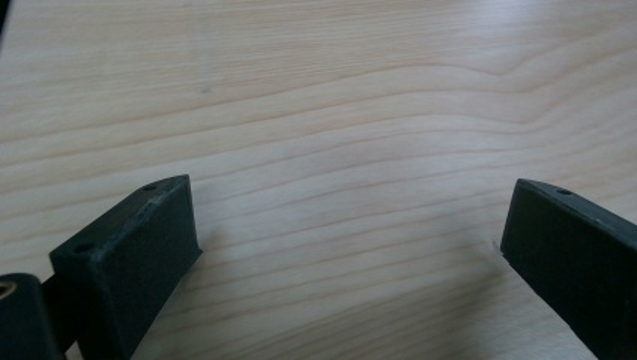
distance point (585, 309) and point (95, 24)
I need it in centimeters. about 19 cm
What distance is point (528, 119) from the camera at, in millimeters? about 125 mm
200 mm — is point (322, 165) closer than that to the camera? yes
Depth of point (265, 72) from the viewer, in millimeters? about 131 mm
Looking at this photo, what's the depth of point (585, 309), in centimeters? about 7 cm
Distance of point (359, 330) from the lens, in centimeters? about 9 cm
